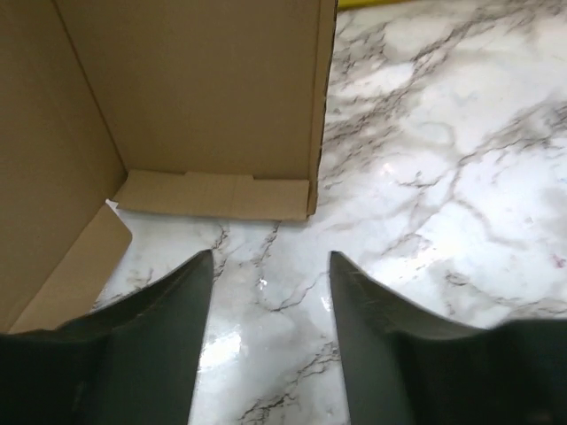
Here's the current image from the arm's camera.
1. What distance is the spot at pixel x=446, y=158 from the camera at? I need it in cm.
25.4
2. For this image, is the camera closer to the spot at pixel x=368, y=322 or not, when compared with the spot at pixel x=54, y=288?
yep
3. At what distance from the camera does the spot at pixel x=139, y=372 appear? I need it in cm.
7.6
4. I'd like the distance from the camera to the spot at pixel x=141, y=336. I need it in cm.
7.7
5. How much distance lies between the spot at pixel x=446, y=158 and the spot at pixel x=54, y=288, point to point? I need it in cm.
26.7
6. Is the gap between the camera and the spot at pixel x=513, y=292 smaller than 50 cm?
yep
